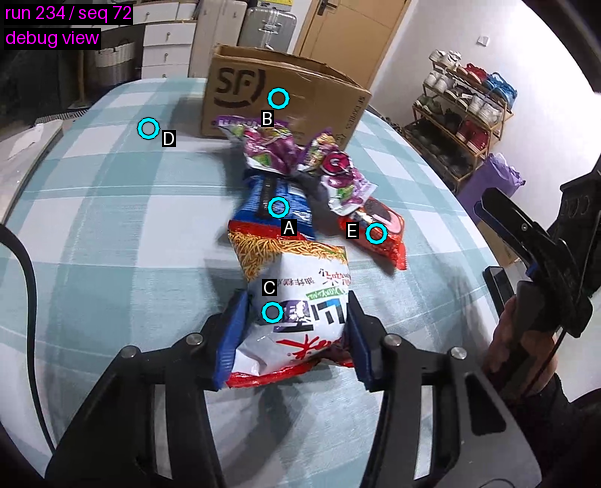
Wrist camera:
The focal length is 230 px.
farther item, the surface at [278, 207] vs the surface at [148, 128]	surface at [148, 128]
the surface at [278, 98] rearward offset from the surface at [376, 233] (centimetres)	4.0
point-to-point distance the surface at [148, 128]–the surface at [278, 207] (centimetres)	22.6
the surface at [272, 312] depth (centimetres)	9.3
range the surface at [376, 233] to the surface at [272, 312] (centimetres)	13.0
